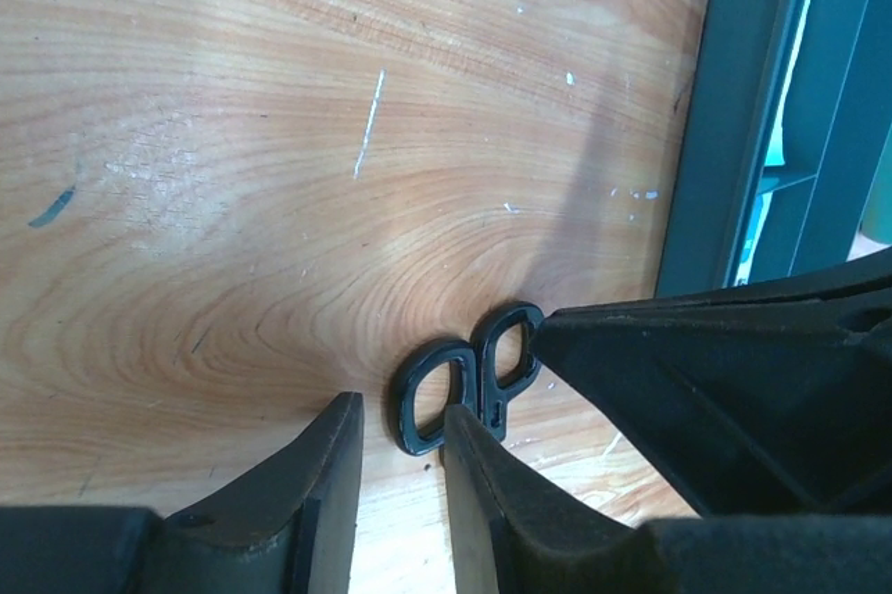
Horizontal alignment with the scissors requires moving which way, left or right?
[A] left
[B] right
B
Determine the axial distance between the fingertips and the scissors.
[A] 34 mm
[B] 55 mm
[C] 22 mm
C
